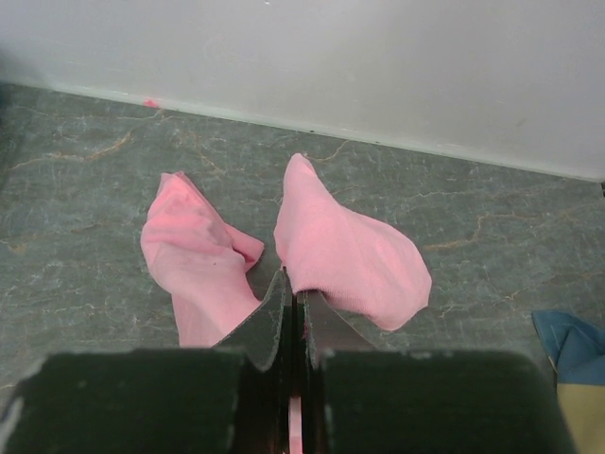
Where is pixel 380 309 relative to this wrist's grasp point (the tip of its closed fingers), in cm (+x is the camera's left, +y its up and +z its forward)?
(-3.4, -1.2, 0.0)

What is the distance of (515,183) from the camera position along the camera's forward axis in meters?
0.583

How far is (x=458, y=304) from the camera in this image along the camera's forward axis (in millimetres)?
500

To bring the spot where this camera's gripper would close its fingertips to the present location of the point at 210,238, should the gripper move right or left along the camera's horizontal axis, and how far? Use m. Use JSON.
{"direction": "left", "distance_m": 0.112}

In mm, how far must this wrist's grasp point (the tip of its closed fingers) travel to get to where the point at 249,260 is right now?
349

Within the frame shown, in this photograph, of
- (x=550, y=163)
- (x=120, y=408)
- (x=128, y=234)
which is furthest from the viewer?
(x=550, y=163)

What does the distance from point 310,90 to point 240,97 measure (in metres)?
0.112

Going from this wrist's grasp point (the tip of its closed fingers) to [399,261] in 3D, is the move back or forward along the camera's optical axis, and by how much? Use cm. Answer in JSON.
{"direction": "forward", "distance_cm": 2.0}

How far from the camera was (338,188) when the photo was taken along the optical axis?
558 mm

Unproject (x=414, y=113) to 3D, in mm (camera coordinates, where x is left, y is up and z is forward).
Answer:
(-168, 168, 546)

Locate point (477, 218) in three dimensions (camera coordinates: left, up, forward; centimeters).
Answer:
(-26.7, 1.5, 55.4)

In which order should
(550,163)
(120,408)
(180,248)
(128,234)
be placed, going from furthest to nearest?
(550,163)
(128,234)
(180,248)
(120,408)

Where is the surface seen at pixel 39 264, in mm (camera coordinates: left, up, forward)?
(346, -49, 484)

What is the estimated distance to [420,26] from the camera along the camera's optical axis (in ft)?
1.384

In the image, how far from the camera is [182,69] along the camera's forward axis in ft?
1.748

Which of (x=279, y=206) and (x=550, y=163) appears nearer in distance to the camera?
(x=279, y=206)

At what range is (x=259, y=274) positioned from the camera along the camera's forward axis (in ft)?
1.635

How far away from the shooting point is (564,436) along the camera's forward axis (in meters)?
0.030

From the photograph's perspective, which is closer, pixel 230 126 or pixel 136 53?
pixel 136 53

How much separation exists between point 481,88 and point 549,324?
0.329 m

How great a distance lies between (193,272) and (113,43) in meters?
0.348

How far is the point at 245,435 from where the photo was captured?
4.1 centimetres

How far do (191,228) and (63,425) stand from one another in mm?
455

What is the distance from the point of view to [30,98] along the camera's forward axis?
58.6cm

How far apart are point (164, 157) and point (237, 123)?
5.01 inches

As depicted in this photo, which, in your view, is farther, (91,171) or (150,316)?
(91,171)

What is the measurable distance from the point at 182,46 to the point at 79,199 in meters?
0.258
